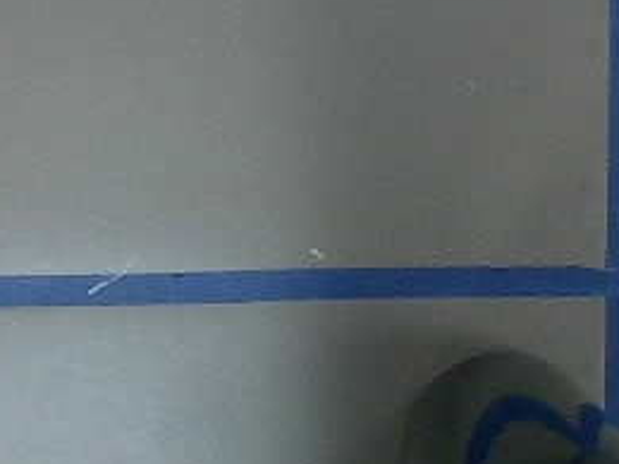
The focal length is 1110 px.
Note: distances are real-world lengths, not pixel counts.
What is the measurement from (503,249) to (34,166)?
0.149 m

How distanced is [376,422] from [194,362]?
61 mm

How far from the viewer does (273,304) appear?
355 millimetres

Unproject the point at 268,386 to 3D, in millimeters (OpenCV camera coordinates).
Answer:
(-13, 50, 357)

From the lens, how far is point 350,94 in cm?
35.0

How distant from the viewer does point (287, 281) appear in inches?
13.95

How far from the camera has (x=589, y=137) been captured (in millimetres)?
343

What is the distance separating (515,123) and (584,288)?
0.057 metres

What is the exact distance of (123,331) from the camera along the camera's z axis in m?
0.360

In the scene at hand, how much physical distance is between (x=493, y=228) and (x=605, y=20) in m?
0.073

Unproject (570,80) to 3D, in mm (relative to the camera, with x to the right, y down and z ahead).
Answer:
(81, -48, 343)

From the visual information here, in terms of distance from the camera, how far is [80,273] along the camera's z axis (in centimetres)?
36.1

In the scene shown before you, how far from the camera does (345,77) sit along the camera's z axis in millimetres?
350

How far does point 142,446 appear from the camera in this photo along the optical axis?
362mm

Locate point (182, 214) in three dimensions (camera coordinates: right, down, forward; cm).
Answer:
(-3.9, -0.5, 35.7)

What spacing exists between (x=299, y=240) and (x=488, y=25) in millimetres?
89

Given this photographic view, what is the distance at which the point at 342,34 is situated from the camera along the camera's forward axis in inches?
13.75

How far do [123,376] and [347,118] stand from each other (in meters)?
0.109
